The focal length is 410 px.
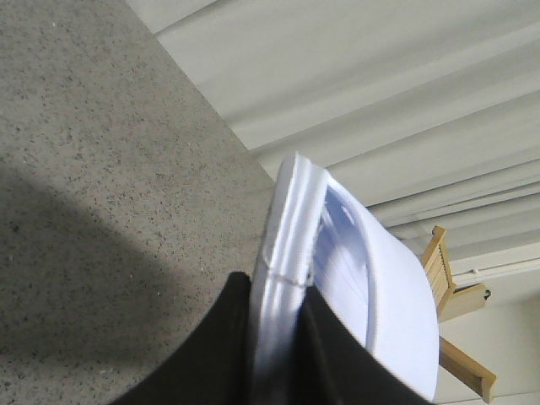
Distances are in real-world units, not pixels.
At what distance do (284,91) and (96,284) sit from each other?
0.401 m

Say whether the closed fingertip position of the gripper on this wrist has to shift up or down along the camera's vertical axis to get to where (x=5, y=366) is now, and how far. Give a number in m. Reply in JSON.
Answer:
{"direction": "down", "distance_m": 0.065}

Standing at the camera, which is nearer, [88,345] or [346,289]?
[346,289]

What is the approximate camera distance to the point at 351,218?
0.140m

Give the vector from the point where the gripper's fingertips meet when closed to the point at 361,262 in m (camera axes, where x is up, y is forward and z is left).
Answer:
(0.006, 0.028, -0.032)

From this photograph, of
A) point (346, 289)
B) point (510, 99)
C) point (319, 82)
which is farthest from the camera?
point (510, 99)

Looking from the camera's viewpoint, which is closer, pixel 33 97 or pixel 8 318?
pixel 8 318

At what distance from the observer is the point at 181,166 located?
472 mm

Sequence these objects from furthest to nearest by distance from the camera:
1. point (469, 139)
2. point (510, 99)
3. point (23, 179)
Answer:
point (469, 139) > point (510, 99) > point (23, 179)

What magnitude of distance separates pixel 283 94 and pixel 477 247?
842mm

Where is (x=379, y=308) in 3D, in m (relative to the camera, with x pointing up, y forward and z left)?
(-0.034, 0.117, -0.031)

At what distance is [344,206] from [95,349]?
0.232 meters

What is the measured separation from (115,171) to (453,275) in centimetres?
122.4

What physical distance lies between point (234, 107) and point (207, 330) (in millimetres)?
564

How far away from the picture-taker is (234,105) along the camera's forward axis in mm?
621

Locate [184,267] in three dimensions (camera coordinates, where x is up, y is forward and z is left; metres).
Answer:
(-0.082, 0.419, 0.087)

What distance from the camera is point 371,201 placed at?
901mm

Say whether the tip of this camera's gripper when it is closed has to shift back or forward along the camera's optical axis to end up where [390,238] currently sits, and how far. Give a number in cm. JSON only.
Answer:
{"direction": "forward", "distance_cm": 2.3}

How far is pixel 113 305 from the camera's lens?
315 mm

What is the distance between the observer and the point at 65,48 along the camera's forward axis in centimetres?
34.5

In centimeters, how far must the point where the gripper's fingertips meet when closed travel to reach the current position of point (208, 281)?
35.6

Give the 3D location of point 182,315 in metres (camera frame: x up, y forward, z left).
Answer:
(-0.123, 0.396, 0.083)

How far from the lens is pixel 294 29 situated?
1.654ft

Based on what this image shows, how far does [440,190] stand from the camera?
88.9 cm

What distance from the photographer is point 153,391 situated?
6.2 centimetres

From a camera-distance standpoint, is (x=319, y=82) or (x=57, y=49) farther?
(x=319, y=82)

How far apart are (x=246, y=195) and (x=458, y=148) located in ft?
1.343
